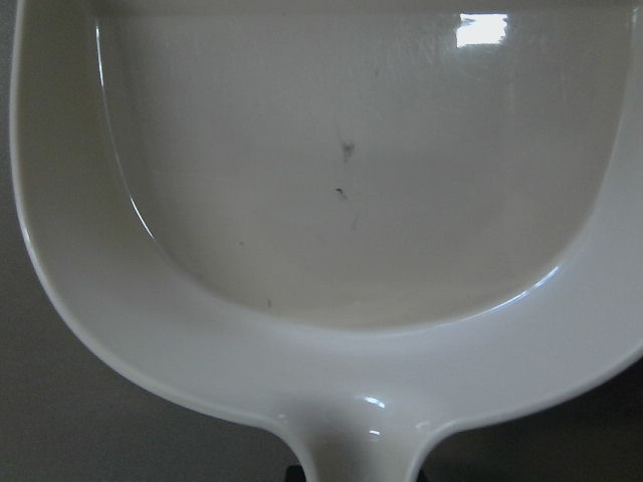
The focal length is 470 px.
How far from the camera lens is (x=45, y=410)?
0.21 metres

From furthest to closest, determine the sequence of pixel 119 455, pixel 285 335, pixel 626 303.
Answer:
pixel 119 455
pixel 285 335
pixel 626 303

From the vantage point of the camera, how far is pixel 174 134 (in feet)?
0.61

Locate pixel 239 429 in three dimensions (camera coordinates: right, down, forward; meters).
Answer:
(-0.036, 0.081, 0.203)

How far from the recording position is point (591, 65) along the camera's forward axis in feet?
0.56

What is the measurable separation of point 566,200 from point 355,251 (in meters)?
0.08

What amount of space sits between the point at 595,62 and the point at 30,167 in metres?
0.21

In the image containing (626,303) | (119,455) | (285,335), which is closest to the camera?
(626,303)

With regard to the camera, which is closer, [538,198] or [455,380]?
[455,380]

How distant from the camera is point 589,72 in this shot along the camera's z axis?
6.79 inches

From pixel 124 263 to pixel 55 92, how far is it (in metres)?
0.07

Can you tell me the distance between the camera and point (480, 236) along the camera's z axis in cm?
18.0

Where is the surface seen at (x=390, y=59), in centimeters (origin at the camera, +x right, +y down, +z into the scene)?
(2.6, -7.0, 17.7)

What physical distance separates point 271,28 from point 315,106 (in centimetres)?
3.5

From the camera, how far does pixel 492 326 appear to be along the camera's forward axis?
0.17m

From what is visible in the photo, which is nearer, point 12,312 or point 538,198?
point 538,198

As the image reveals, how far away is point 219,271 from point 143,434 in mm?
86

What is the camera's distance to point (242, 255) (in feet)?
0.62

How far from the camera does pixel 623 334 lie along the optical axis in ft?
0.45

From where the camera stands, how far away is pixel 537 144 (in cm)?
17.6

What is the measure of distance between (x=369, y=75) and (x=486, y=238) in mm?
77

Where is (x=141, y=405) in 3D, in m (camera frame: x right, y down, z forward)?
(-0.081, 0.072, 0.208)
